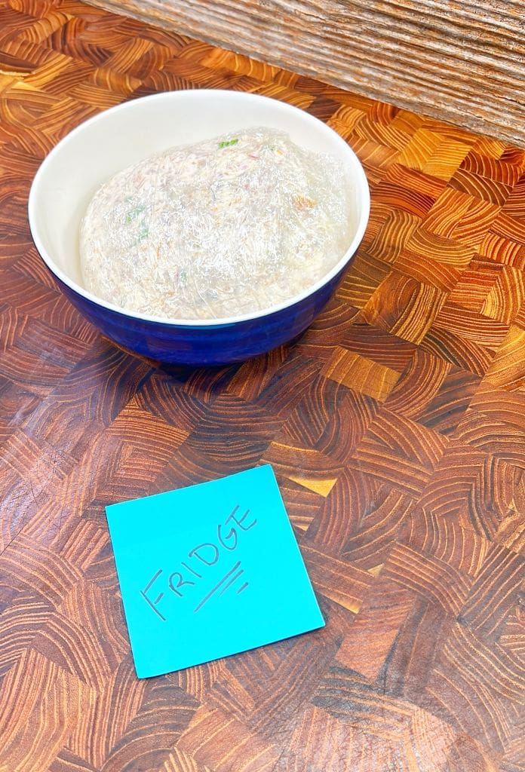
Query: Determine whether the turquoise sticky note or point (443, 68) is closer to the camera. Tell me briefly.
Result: The turquoise sticky note.
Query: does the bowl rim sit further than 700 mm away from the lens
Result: No.
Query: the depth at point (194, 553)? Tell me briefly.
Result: Roughly 433 mm.
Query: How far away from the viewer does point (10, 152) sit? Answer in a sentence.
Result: That's 570 mm.
